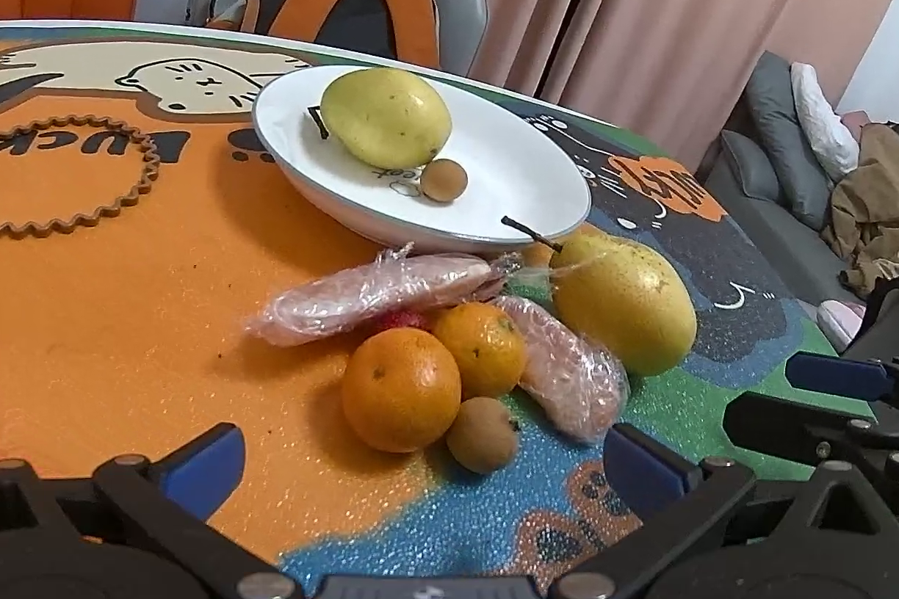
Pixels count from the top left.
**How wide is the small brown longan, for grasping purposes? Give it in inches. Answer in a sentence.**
The estimated width of the small brown longan is 1.1 inches.

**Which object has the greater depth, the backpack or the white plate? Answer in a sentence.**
Of the backpack and the white plate, the one sitting further away is the backpack.

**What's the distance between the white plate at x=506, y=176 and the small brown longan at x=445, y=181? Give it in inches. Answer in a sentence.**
From the white plate to the small brown longan it is 2.7 inches.

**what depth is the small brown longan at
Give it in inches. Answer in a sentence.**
The small brown longan is at a depth of 12.4 inches.

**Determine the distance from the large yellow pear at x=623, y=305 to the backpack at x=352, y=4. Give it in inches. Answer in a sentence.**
As the crow flies, the large yellow pear to the backpack is 26.7 inches.

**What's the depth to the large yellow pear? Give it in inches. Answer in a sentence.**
The z-distance from the camera to the large yellow pear is 9.0 inches.

